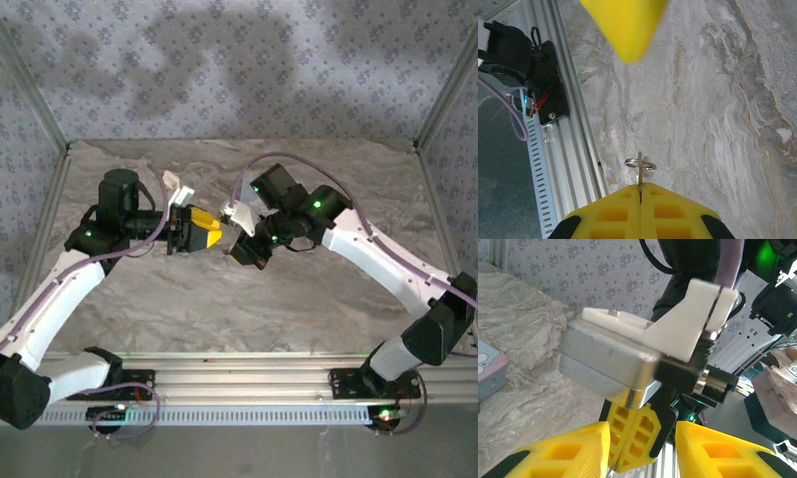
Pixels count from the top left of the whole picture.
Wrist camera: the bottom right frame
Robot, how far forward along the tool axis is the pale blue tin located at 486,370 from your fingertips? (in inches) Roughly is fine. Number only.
8

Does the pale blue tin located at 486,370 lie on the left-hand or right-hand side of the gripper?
left

